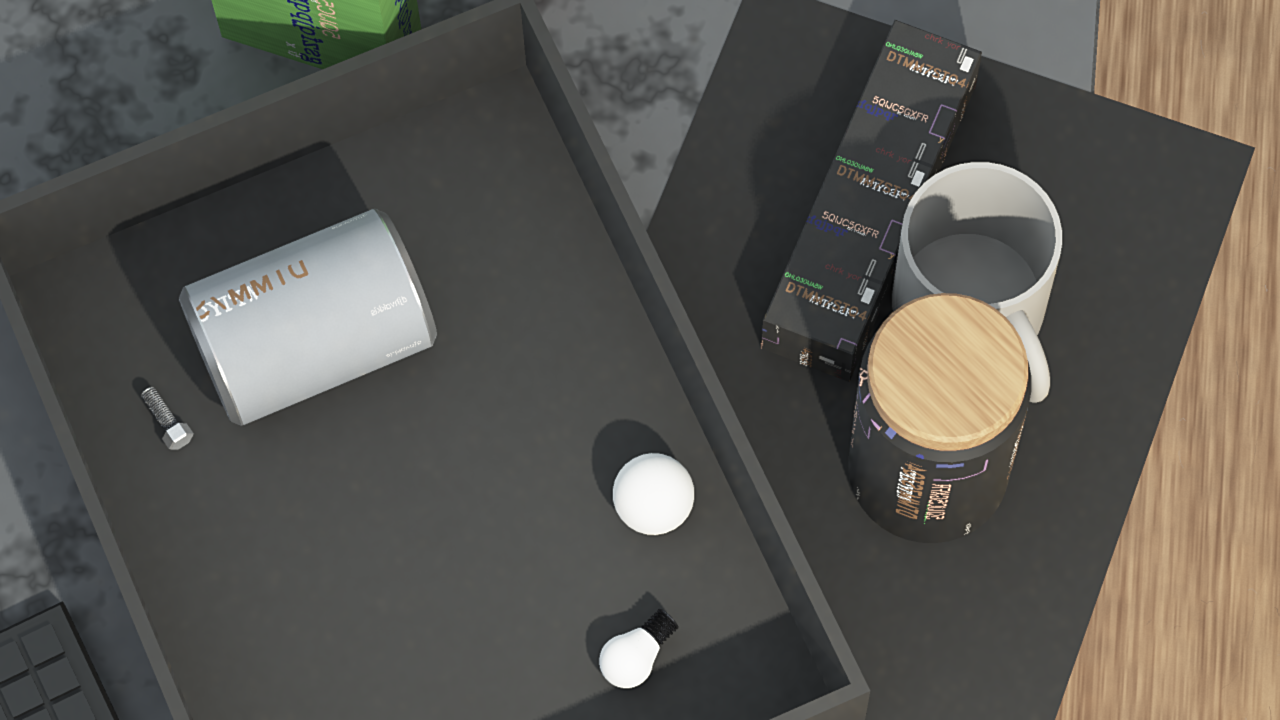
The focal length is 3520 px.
> What is the depth value of the spot at pixel [383, 506]?
1.74 metres
> The mug at pixel [984, 249] is how far from the ball at pixel [653, 494]?
0.22 metres
> distance camera the bolt at pixel [167, 421]
1.75 metres
